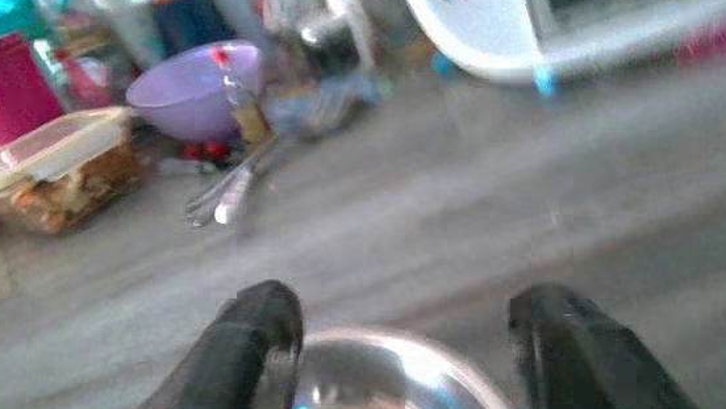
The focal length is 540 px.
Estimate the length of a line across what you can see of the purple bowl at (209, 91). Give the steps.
Actual span ~ 13.5 cm
Opposite edges: (126, 97), (260, 88)
Span in the image = sqrt((260 - 126)**2 + (97 - 88)**2) = 134 px
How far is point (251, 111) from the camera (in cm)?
48.5
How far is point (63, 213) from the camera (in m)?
0.460
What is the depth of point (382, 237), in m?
0.305
